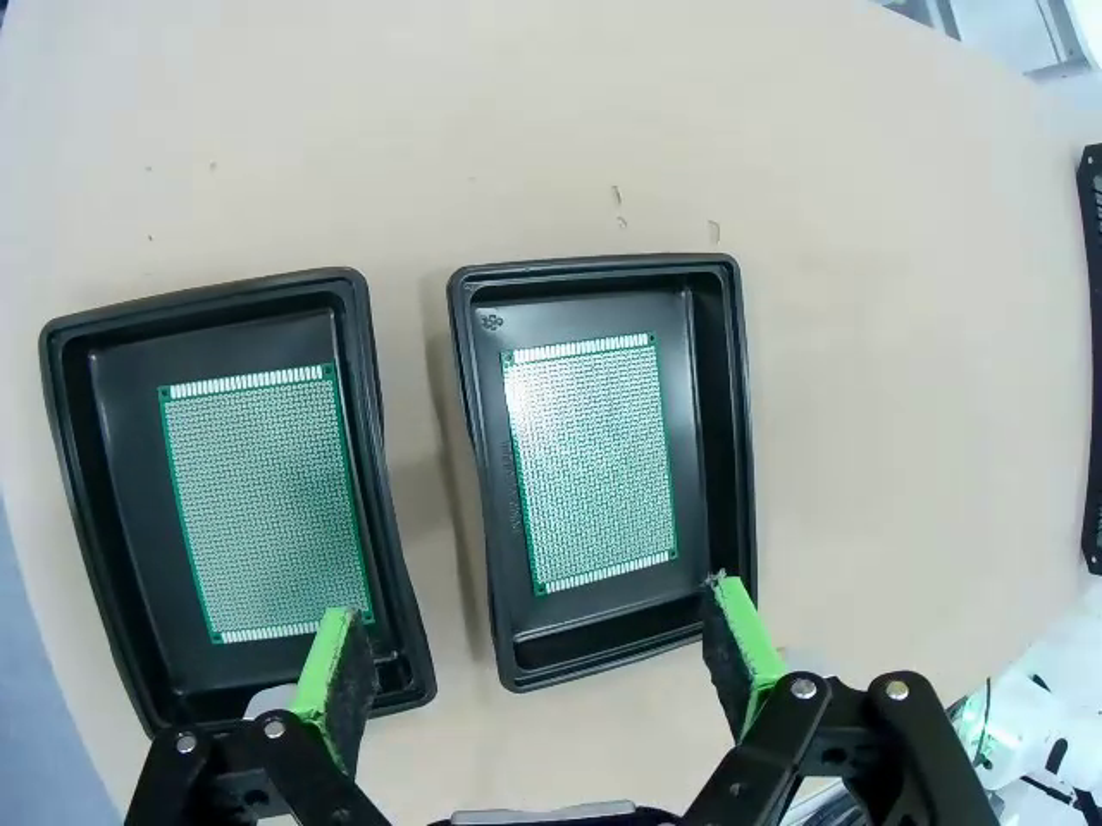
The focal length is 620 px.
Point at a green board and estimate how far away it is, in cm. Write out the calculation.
Pixel: (588, 458)
Endpoints: (576, 342), (610, 578)
Apparent size = √((610 - 576)² + (578 - 342)²) = 238 px
True size ≈ 12.0 cm
Depth = focal length · true size / apparent size = 620 · 12.0 / 238 = 31.3 cm
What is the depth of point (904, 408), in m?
0.376
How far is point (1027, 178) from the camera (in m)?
0.424
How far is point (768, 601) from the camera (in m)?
0.350
